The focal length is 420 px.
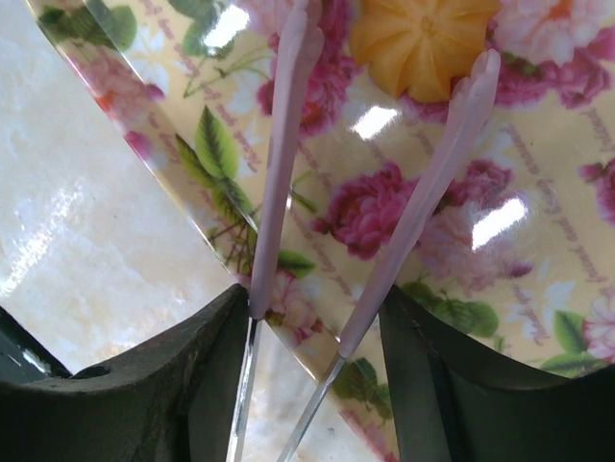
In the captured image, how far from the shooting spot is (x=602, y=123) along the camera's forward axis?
119 millimetres

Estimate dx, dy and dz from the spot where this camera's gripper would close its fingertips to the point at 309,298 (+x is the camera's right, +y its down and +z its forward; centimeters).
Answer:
(-0.2, 0.5, 1.2)

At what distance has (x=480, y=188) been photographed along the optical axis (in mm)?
132

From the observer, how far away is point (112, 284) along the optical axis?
185 mm

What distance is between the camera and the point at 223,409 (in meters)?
0.11

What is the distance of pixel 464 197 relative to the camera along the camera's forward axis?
13.4 centimetres

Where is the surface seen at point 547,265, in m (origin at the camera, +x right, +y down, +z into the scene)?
(0.080, 0.011, 0.135)

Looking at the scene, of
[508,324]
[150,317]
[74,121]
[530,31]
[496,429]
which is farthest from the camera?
[150,317]

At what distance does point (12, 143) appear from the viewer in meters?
0.17

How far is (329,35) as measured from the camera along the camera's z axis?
130mm

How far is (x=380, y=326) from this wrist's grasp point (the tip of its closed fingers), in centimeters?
2.6

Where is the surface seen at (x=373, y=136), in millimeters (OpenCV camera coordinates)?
(22, -31, 135)

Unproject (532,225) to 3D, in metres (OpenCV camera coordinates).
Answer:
(0.074, -0.002, 0.132)

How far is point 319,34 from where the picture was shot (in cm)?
13.0

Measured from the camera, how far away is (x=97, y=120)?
0.16 m

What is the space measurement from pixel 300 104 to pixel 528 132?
0.236ft

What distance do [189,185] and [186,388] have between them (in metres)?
0.09

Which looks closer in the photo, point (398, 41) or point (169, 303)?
point (398, 41)

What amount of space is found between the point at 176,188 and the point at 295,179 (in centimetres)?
4.1

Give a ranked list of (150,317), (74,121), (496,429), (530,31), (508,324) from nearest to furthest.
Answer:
(496,429) → (530,31) → (508,324) → (74,121) → (150,317)

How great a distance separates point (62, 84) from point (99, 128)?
2.1 centimetres

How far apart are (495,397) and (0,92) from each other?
0.20 m

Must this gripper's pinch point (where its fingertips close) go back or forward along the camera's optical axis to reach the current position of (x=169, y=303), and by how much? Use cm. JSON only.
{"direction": "forward", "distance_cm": 3.2}

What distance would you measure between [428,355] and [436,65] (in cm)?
8.0

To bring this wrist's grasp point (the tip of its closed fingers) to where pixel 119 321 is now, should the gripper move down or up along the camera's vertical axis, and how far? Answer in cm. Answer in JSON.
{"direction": "down", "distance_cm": 1.9}

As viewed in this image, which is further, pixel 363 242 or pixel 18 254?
pixel 18 254

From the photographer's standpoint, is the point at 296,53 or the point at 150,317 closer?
the point at 296,53
